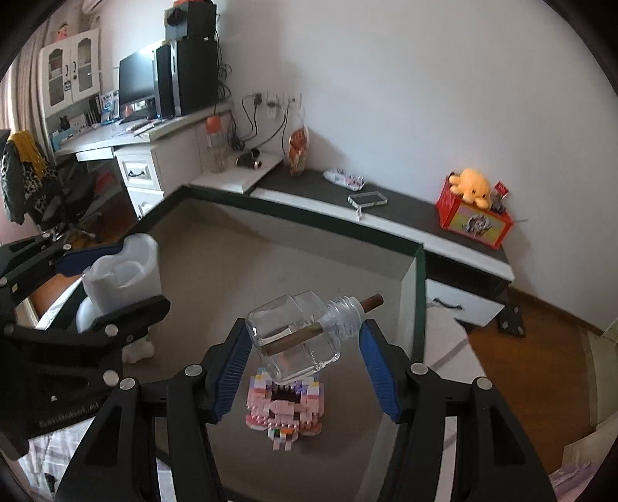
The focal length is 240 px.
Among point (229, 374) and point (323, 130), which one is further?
point (323, 130)

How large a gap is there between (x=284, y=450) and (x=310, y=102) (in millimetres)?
1125

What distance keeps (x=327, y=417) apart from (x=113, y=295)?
16.0cm

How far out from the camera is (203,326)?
0.617 ft

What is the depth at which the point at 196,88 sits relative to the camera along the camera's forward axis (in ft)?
2.406

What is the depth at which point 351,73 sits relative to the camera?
72.9 cm

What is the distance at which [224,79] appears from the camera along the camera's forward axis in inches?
34.19

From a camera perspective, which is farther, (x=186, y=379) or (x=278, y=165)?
(x=278, y=165)

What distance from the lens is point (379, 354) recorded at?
0.083 metres

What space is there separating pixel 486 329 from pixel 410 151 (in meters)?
0.995

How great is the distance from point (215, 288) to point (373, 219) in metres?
0.741

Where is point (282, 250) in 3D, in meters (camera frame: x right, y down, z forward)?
(-0.023, -0.015, 0.255)

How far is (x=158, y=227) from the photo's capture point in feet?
0.748

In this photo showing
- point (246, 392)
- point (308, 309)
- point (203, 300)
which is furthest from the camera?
point (203, 300)

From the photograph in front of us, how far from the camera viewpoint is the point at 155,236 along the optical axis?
227 mm

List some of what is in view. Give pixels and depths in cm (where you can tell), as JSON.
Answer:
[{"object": "clear glass bottle", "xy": [297, 334]}, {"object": "pink brick model", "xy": [284, 409], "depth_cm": 12.8}]

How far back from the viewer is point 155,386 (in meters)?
0.063

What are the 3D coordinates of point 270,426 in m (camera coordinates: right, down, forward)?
(-0.021, 0.100, 0.122)
